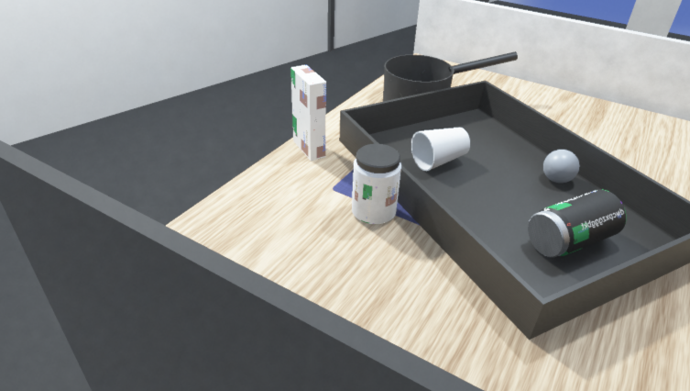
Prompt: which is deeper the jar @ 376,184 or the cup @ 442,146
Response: the cup

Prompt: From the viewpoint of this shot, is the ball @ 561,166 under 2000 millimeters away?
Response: yes

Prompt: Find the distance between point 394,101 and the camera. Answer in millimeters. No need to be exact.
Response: approximately 1134 millimeters

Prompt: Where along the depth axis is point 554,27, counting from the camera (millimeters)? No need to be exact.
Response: approximately 1335 millimeters

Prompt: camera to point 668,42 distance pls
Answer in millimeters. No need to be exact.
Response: approximately 1217 millimeters

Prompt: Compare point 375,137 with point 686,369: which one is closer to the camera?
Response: point 686,369

